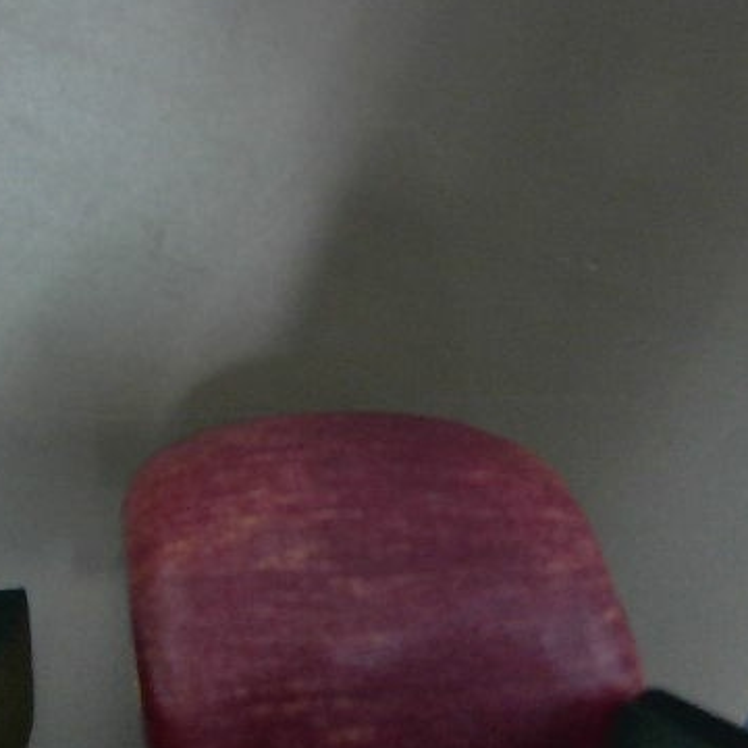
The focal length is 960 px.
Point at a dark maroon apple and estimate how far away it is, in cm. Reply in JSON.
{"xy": [358, 584], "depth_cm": 12.8}
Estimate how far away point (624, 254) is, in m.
0.170
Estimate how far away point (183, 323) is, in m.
0.167
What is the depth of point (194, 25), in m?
0.154
